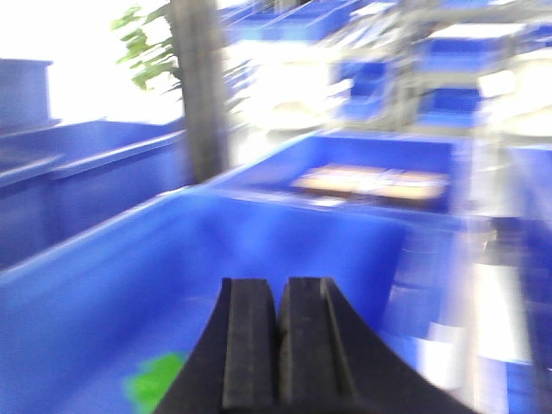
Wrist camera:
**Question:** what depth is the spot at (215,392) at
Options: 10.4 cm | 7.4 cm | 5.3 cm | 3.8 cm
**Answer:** 7.4 cm

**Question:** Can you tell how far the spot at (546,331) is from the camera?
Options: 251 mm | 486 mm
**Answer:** 486 mm

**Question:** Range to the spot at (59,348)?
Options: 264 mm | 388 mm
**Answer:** 388 mm

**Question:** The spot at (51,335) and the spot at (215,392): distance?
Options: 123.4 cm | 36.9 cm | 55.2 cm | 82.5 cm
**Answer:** 36.9 cm

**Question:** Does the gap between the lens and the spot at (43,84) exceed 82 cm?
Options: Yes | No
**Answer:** Yes

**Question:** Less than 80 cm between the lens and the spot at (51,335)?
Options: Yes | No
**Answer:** Yes

